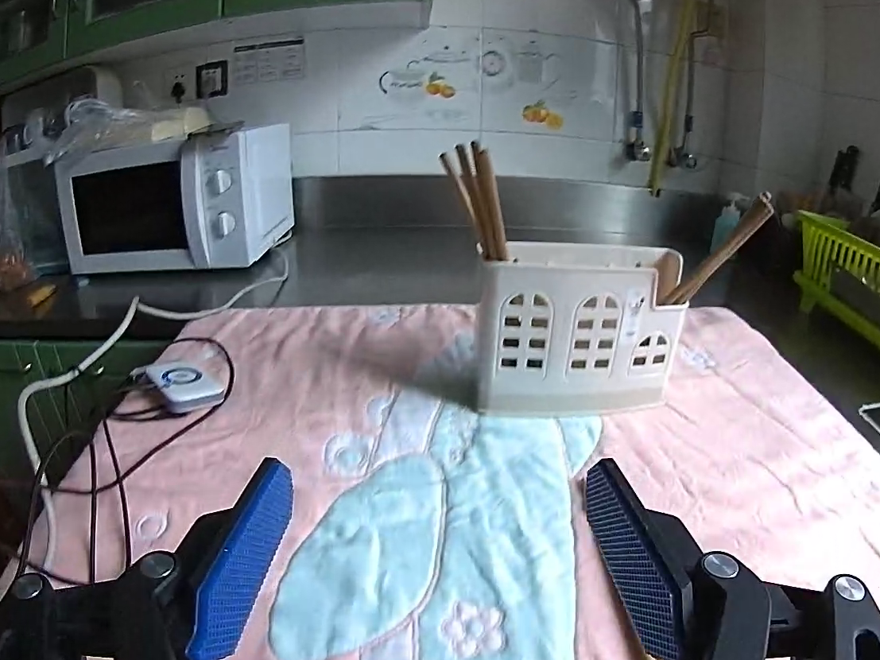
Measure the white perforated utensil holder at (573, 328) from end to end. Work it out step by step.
True size ≈ 15.7 cm
Edges: (580, 413), (584, 244)
Size in pixels = √((584 − 580)² + (413 − 244)²) = 169 px
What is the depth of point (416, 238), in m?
1.026
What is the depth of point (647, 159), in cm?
105.2
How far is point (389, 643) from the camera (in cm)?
23.8
